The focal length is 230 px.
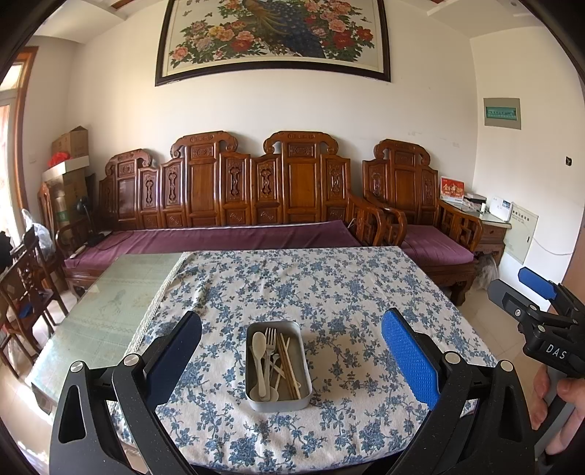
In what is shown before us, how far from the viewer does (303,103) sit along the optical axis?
135.3 centimetres

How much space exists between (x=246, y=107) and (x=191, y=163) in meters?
0.562

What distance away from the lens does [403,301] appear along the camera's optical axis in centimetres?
64.3

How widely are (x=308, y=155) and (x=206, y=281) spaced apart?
1137 mm

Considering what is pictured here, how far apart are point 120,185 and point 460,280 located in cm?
263.8

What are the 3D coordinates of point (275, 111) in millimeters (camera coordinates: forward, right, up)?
(1367, -120, 967)

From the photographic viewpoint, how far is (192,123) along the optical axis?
134.9cm

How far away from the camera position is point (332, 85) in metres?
1.291

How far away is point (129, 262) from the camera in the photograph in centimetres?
82.3

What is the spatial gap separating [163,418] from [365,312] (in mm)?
585

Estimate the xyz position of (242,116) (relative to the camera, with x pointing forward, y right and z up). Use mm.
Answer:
(1368, -351, 935)

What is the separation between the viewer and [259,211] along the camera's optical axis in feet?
5.043

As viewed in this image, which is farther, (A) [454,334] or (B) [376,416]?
(A) [454,334]

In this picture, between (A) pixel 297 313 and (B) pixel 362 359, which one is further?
(A) pixel 297 313

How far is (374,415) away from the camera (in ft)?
1.077

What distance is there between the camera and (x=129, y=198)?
144.6 cm

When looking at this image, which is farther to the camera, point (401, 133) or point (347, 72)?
point (401, 133)

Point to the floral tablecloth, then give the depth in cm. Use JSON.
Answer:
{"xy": [329, 292], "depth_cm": 69.3}
